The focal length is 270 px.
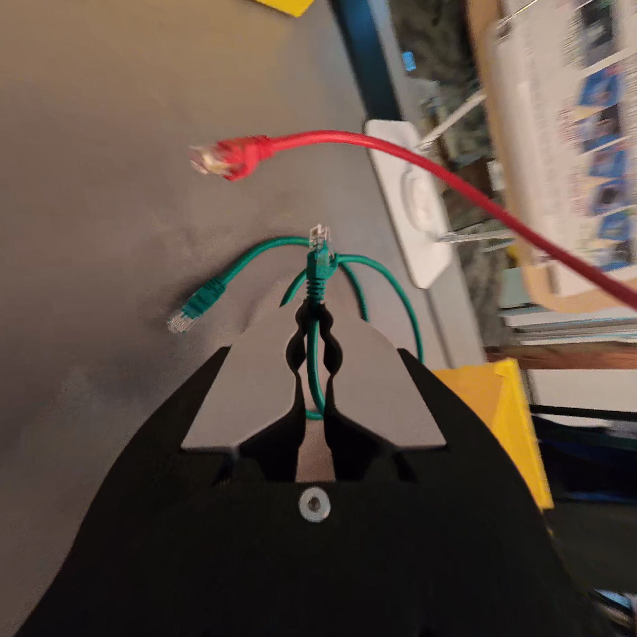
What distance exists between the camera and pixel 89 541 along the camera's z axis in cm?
4.9

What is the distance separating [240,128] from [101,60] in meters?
0.081

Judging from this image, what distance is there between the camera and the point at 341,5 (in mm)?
316

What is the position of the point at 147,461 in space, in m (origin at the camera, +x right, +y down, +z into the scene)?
(-0.039, 0.033, 0.061)

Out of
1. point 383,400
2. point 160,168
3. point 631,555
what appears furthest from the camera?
point 631,555

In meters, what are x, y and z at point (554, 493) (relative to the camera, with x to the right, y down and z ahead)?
(1.821, 1.348, 2.062)

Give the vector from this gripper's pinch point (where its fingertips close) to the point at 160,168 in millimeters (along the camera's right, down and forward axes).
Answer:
(-92, -82, 12)

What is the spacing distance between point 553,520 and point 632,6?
51.65 inches

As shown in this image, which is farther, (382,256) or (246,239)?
(382,256)

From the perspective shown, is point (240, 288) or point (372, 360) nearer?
point (372, 360)

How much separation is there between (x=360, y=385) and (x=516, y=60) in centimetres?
31.2

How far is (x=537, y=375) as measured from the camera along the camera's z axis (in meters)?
4.378

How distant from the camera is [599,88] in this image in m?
0.216

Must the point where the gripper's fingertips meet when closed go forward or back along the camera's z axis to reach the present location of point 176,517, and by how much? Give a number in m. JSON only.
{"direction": "back", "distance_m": 0.097}

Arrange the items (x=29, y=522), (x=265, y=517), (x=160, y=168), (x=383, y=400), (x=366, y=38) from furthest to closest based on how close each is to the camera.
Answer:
1. (x=366, y=38)
2. (x=160, y=168)
3. (x=29, y=522)
4. (x=383, y=400)
5. (x=265, y=517)

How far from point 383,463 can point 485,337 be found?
3561mm

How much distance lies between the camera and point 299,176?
0.237 metres

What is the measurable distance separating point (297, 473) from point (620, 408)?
18.942 ft

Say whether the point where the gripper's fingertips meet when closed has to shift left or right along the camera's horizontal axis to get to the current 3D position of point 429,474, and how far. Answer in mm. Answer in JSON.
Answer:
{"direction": "right", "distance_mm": 26}

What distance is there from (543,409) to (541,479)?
1.663m

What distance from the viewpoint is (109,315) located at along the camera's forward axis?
0.435ft

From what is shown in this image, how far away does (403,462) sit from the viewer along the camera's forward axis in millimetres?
62

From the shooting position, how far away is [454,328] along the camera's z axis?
457mm

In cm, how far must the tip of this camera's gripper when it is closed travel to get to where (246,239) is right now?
8.6

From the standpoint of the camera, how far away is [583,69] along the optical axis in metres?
0.214

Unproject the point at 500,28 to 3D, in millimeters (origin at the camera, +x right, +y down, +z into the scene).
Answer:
(144, -230, 212)
